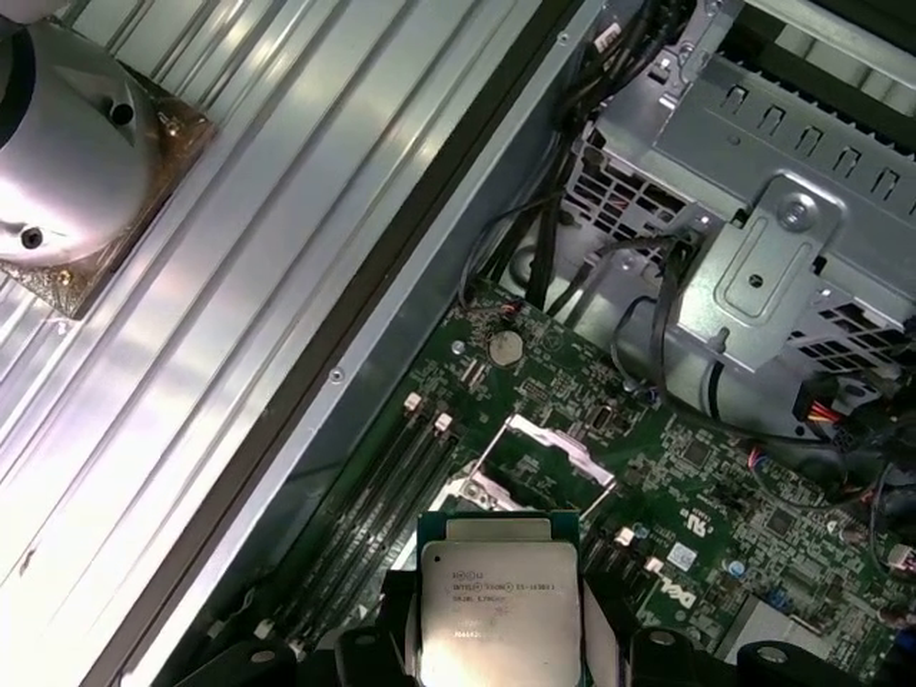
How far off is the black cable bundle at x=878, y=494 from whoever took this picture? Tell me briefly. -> It's 11.8 inches away.
